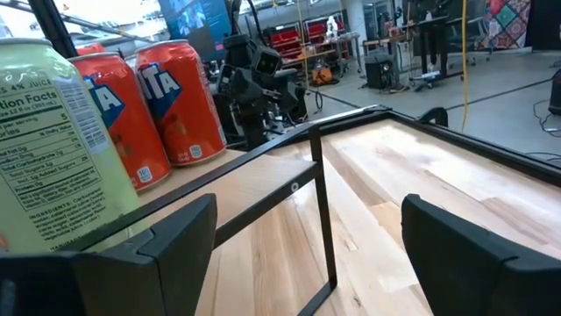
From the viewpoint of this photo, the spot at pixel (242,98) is 20.8 inches away.
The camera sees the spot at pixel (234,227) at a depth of 6.7 inches.
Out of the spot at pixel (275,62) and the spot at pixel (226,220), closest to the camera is the spot at pixel (226,220).
